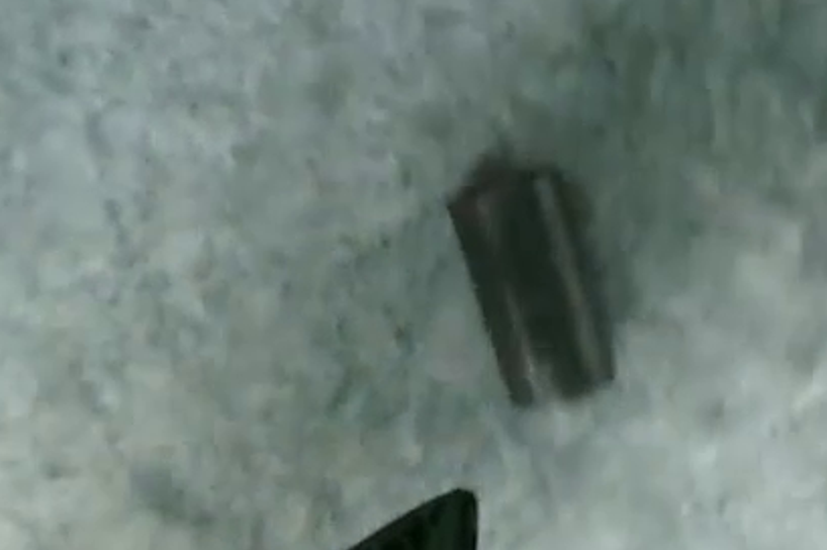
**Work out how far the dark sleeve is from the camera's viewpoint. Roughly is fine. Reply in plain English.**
It's about 6 inches away.

